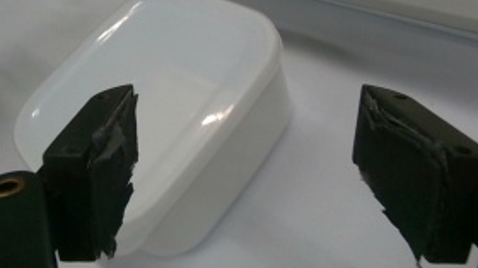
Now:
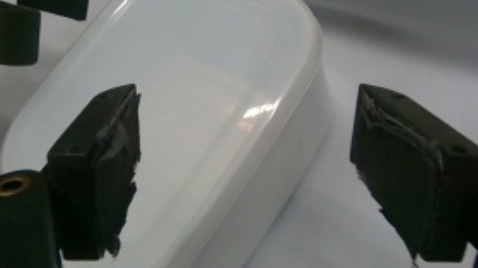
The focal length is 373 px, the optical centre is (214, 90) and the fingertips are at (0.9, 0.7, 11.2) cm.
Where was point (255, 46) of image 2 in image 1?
[227, 54]
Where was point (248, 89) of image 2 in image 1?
[216, 88]
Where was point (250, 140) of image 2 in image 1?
[211, 129]
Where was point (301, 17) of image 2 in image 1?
[267, 33]
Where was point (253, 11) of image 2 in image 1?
[229, 25]
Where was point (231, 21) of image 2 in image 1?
[211, 33]
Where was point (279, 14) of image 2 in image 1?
[249, 30]
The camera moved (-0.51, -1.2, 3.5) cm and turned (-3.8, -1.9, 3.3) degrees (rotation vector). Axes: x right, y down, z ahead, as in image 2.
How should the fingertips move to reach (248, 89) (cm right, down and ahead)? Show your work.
Same point in image 1: (216, 88)
Lens distortion: small
With the camera's turn undone = (216, 88) rotated by (3.8, 1.9, -3.3) degrees = (228, 63)
Disparity in y = 63 - 89 = -26 px
Pixels from centre = 63 - 90 = -27 px
Depth = (focal length × move down - pixels from centre × move ahead) / disparity = (373 × (-1.2) - (-27) × 3.5) / (-26) = (-447.6 - (-94.5)) / (-26) = -353.1 / (-26) = 13.6 cm
Right of the camera = (x - centre x) × depth / focal length = (248 - 214) × 13.6 / 373 = 1.2 cm
Down from the camera = (y - centre y) × depth / focal length = (89 - 90) × 13.6 / 373 = 0.0 cm
From the fingertips = (right, down, depth) - fingertips = (1.2, 0.0, 13.6) - (0.9, 0.7, 11.2) = (0.3, -0.7, 2.4) cm
Between the fingers? no
